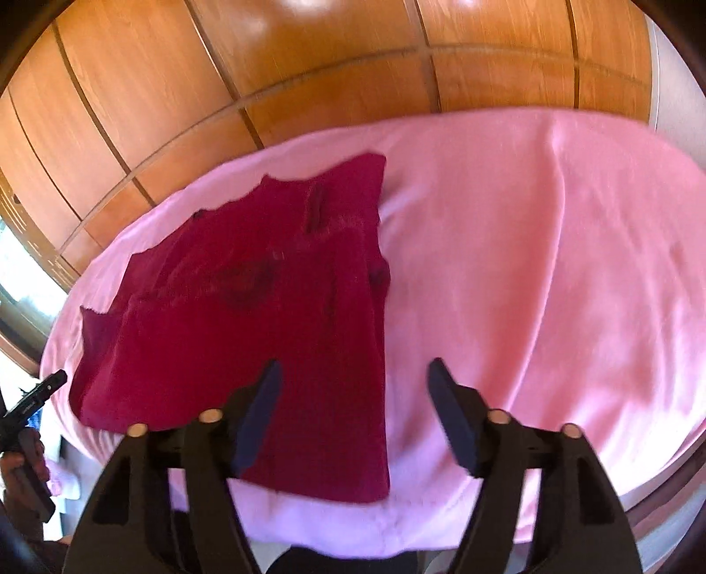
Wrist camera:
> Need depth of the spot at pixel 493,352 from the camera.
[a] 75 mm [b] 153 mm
b
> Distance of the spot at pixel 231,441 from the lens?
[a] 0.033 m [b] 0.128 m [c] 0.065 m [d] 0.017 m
c
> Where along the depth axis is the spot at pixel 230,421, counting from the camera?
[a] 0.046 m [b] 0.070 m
b
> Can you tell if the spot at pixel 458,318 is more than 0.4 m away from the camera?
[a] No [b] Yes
a
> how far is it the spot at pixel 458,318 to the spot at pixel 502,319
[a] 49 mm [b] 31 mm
b
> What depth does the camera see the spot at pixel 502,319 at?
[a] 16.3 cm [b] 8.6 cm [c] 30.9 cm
a
